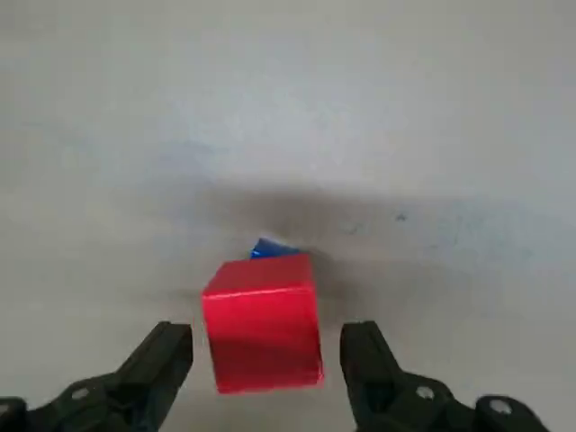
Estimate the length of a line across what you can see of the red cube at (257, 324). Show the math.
Actual size ~ 4.7 cm
Edge pixels: (207, 330), (317, 318)
Size in the image = sqrt((317 - 207)**2 + (330 - 318)**2) = 111 px
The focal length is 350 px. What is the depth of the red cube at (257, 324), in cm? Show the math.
Distance from the camera = focal length * actual size / size in the image = 350 * 4.7 / 111 = 14.8 cm
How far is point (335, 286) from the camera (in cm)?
25.7
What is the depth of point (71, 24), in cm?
23.3
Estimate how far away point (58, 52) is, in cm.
23.5
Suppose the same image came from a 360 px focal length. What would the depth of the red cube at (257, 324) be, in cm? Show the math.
Distance from the camera = focal length * actual size / size in the image = 360 * 4.7 / 111 = 15.2 cm
